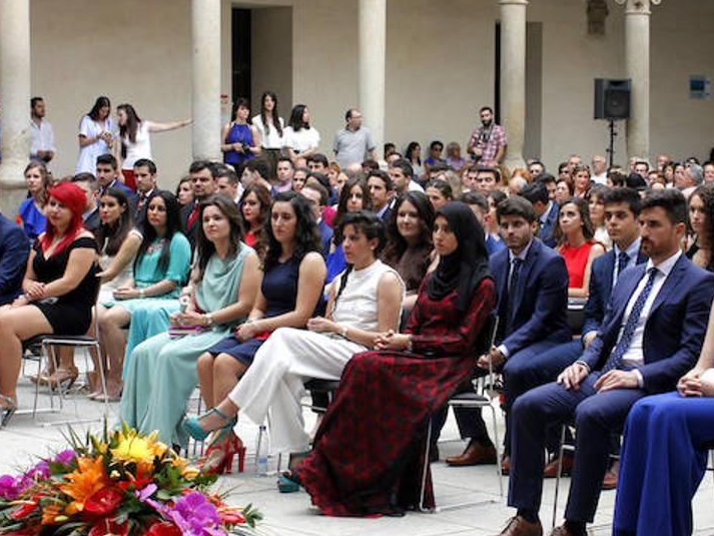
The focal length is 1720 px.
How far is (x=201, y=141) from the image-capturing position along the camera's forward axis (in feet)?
61.4

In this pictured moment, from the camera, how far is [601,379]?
688 centimetres

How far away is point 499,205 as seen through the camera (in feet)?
26.9

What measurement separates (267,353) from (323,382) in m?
0.30

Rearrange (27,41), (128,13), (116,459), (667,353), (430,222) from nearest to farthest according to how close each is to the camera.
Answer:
(116,459), (667,353), (430,222), (27,41), (128,13)

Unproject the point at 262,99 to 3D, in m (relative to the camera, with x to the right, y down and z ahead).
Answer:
(-1.17, -2.10, 21.66)

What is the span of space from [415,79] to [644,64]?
3.64 m

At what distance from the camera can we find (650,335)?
7012mm

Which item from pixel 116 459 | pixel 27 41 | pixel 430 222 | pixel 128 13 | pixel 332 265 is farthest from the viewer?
pixel 128 13

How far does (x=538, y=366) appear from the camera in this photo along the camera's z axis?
7.93m

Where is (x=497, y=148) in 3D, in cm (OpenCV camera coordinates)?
(175, -149, 2145)

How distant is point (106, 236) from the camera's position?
11.3m

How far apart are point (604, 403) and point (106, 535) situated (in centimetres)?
262

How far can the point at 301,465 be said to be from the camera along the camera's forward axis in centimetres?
773

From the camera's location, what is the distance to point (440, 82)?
25.1 m

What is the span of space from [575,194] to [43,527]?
420 inches

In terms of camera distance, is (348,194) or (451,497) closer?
(451,497)

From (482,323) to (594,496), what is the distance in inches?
55.5

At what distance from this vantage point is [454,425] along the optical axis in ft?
33.7

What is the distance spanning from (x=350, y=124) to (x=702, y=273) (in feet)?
42.7

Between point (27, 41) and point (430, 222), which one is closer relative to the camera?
point (430, 222)

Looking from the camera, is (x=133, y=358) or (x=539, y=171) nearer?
(x=133, y=358)

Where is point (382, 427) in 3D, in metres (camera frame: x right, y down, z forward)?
(0.11, 0.70, 7.59)
